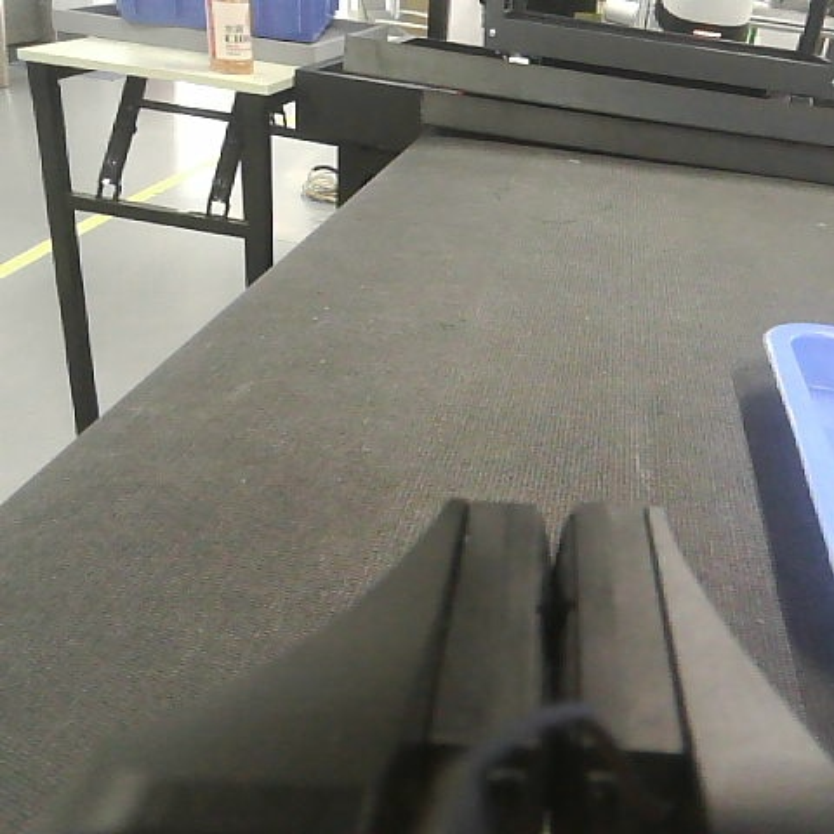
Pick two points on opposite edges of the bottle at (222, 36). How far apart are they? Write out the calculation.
Actual size ≈ 6.0 cm
Opposite edges: (207, 38), (250, 35)
Size in the image = √((250 - 207)² + (38 - 35)²) = 43 px
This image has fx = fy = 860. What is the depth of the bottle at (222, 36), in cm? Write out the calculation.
Distance from the camera = focal length × actual size / size in the image = 860 × 6.0 / 43 = 120.0 cm
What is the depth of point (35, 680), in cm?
25.3
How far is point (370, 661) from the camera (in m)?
0.08
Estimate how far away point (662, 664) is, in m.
0.08
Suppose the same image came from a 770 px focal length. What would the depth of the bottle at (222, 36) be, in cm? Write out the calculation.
Distance from the camera = focal length × actual size / size in the image = 770 × 6.0 / 43 = 107.4 cm
